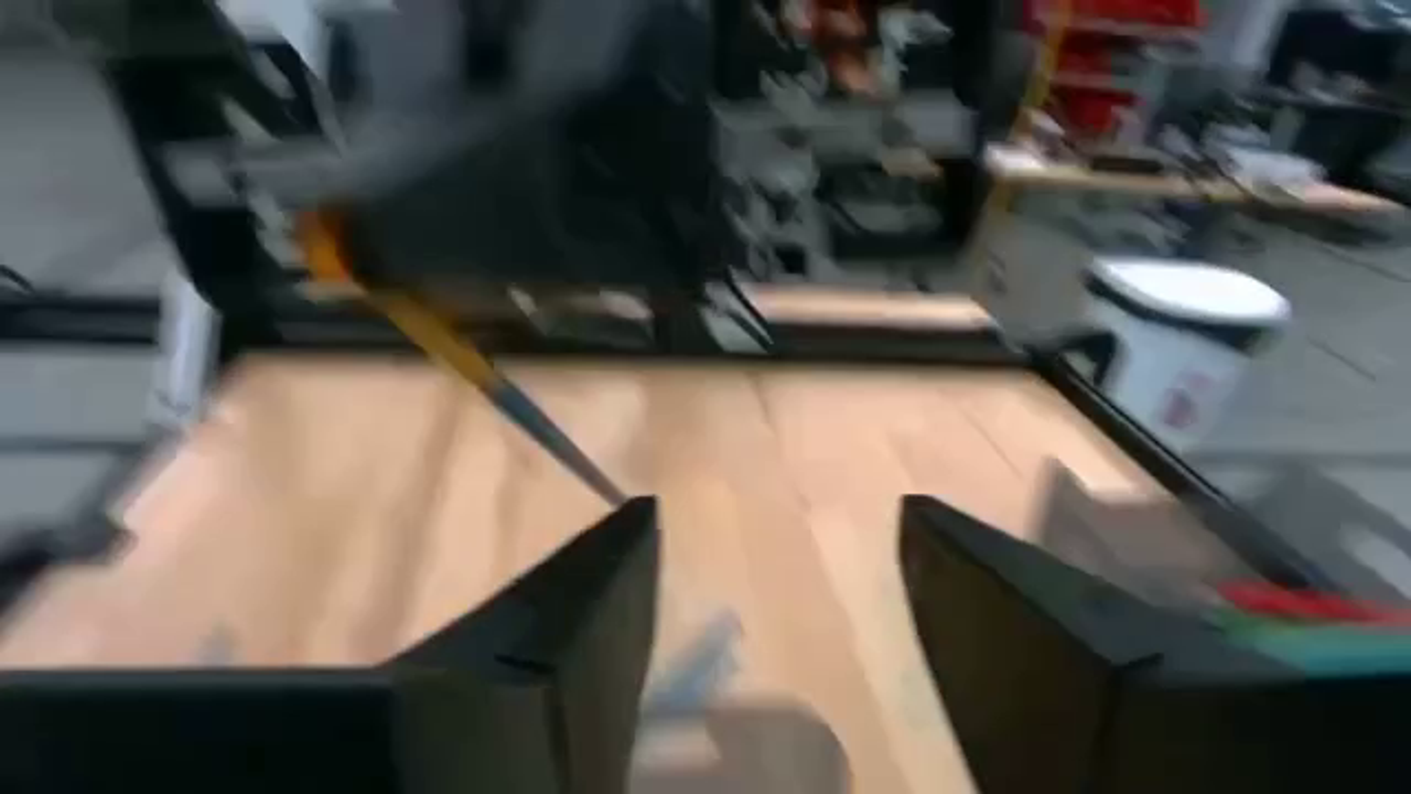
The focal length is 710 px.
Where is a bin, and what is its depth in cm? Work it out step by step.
Location: (1193, 316)
Endpoints: (1090, 271), (1237, 380)
Span in the image = sqrt((1237 - 1090)**2 + (380 - 271)**2) = 183 px
True span ~ 48.0 cm
Depth = focal length * true span / span in the image = 710 * 48.0 / 183 = 186.2 cm
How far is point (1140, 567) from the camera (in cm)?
44.1
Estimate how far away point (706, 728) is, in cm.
25.1
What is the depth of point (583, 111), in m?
0.114
